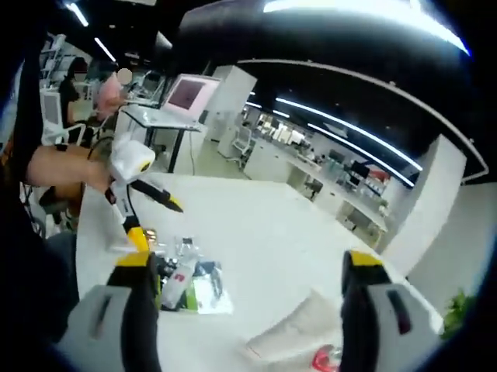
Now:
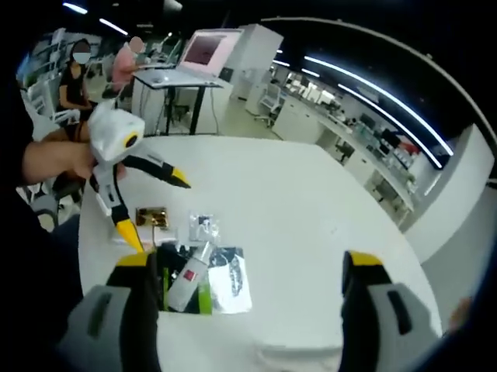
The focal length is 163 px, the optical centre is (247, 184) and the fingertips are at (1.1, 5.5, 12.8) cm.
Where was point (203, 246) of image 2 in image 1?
[190, 257]
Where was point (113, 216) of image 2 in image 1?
[126, 224]
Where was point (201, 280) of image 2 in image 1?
[188, 284]
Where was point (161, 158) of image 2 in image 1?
[161, 185]
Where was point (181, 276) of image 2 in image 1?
[171, 278]
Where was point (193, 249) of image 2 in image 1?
[180, 260]
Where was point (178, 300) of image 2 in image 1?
[170, 298]
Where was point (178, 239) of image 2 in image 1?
[167, 253]
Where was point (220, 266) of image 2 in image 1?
[203, 275]
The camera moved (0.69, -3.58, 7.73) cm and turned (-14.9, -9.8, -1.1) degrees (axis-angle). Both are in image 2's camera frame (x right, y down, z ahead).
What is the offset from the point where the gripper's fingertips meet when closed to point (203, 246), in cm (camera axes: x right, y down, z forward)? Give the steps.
In image 1: (190, 257)
Lens distortion: too large to triangulate
Depth ≈ 23.4 cm
Right of the camera ≈ -6.8 cm
Down from the camera ≈ 9.8 cm
From the fingertips = (right, down, depth) − fingertips = (-6.8, 9.8, 23.4) − (1.1, 5.5, 12.8) = (-7.9, 4.3, 10.6) cm
Between the fingers? no
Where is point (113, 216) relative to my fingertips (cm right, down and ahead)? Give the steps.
In image 1: (126, 224)
Lens distortion: too large to triangulate
Depth ≈ 15.0 cm
Right of the camera ≈ -16.8 cm
Down from the camera ≈ 4.1 cm
From the fingertips = (right, down, depth) − fingertips = (-16.8, 4.1, 15.0) − (1.1, 5.5, 12.8) = (-17.9, -1.4, 2.2) cm
Between the fingers? no
